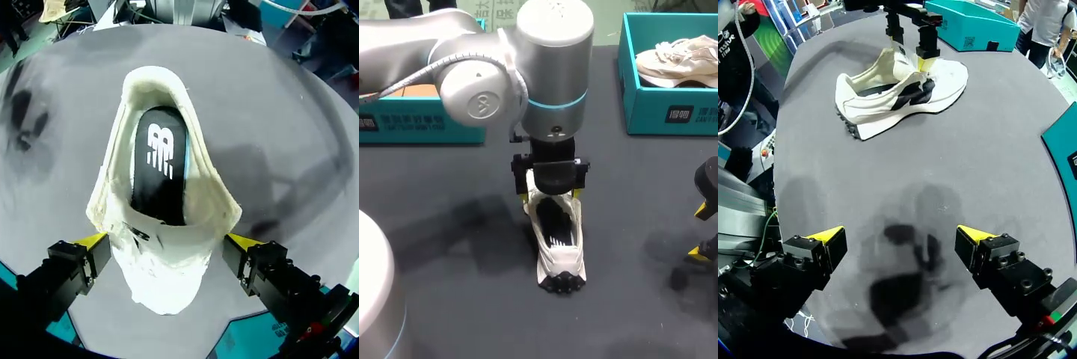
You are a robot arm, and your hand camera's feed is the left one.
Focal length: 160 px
the surface at (259, 230) depth from viewpoint = 22.1 cm
depth to the surface at (264, 160) = 22.1 cm
the surface at (153, 84) distance to camera = 10.4 cm
the surface at (52, 96) distance from viewpoint = 19.2 cm
the surface at (126, 132) depth value = 13.7 cm
camera range to the surface at (291, 129) = 22.5 cm
the surface at (229, 298) camera distance = 21.7 cm
the surface at (126, 132) / the surface at (291, 129) distance = 27.3 cm
